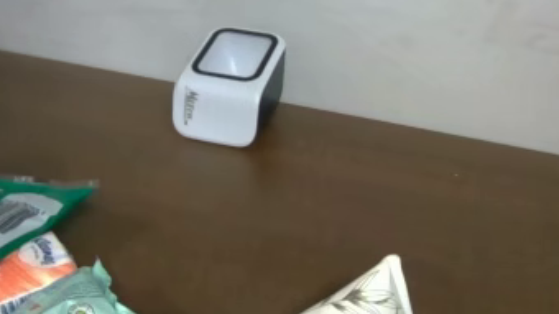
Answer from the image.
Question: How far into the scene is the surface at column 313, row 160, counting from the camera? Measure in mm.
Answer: 537 mm.

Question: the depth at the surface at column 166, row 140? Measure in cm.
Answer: 56.3 cm.

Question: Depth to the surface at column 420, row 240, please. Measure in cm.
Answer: 42.2 cm.

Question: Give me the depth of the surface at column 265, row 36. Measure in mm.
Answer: 596 mm.

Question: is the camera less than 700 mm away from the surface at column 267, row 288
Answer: Yes.

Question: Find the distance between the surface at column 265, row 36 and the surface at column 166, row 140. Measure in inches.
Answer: 6.1 in.

